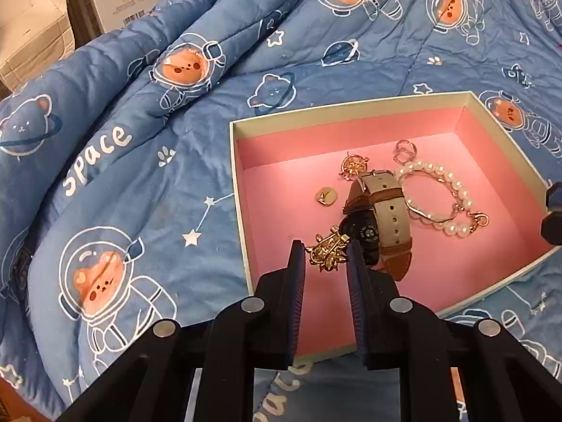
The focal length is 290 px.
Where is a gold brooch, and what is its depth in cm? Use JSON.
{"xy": [328, 251], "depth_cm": 17.3}
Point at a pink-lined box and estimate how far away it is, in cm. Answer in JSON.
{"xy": [289, 155], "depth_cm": 22.4}
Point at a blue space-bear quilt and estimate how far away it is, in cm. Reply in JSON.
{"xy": [91, 223], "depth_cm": 15.5}
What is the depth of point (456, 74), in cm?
32.1
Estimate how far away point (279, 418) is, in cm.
11.2
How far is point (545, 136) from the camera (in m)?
0.26
